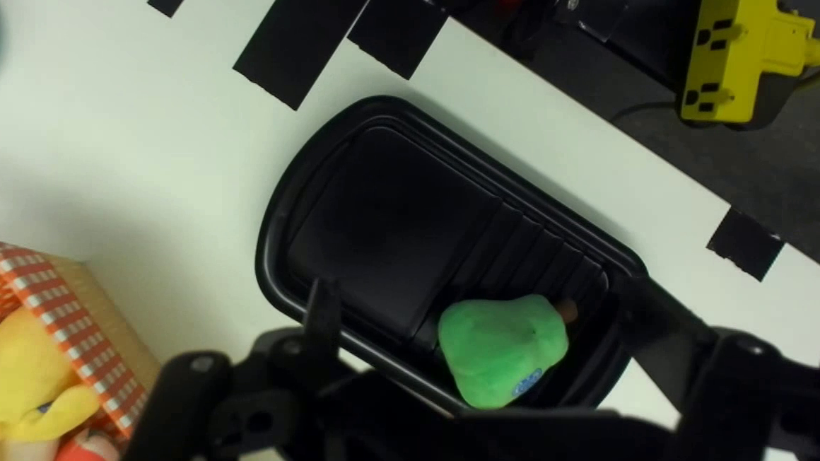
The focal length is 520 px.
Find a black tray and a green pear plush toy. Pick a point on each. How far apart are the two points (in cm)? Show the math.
Black tray: pixel (401, 216), depth ~ 36.0 cm
Green pear plush toy: pixel (502, 336), depth ~ 31.6 cm
Offset across the image ~ 9.5 cm
Depth offset = 36.0 - 31.6 = 4.4 cm
Distance = sqrt(offset across the image**2 + depth offset**2) = sqrt(9.5**2 + 4.4**2) = 10.5 cm
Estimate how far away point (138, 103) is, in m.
0.35
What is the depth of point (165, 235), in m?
0.36
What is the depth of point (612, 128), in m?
0.36
